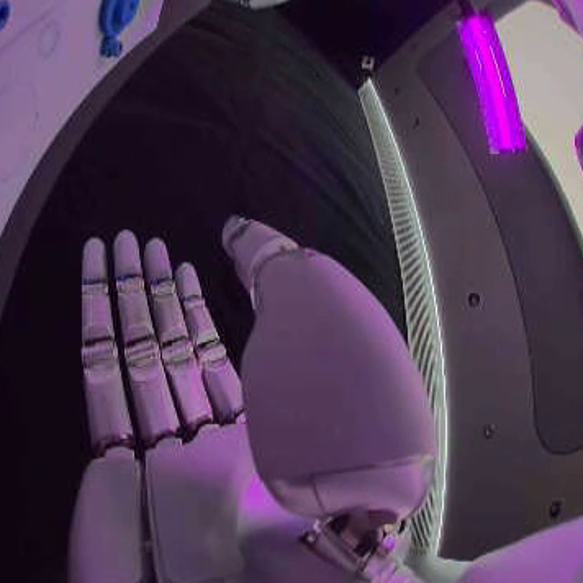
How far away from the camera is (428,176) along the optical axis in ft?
5.604

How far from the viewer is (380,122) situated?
217.3 centimetres

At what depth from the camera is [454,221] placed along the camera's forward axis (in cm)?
148.3

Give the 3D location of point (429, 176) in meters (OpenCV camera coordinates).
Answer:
(1.264, -0.814, 1.694)

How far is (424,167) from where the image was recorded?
173.7cm

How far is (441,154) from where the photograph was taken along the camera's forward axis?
62.39 inches

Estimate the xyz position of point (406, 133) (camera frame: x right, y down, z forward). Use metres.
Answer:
(1.229, -1.284, 1.918)

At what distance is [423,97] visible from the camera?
171.9cm

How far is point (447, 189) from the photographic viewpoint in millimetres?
1535

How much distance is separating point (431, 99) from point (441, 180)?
2.446 ft

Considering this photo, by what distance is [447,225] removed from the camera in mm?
1536

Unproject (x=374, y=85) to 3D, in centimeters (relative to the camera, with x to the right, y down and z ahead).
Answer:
(115.4, -212.6, 233.6)

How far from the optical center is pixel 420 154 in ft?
5.856
